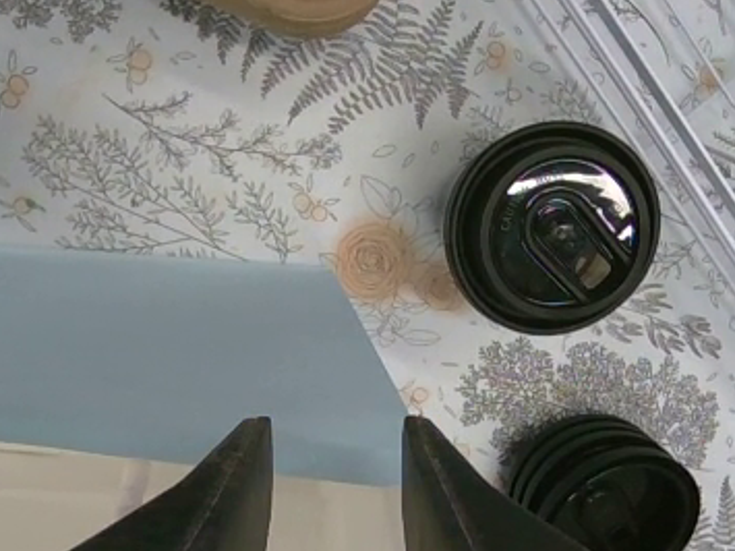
Give the depth of point (497, 67) relative to the camera.
~0.426 m.
Give the depth of point (580, 216) relative to the camera.
~0.334 m.
Checking: how far is point (642, 481) from my camera right now?
~0.416 m.
Which of point (181, 19) or point (539, 158) is the shorter distance from the camera?
Point (539, 158).
What's the depth of point (282, 5) in this frame?
~0.343 m.
Estimate the distance that separates point (642, 481) and point (497, 67).
~0.225 m.
Is point (446, 514) nearer than 0.059 m to the camera or not?
No.
What's the spatial distance between point (181, 19) and point (539, 158)?
~0.194 m.
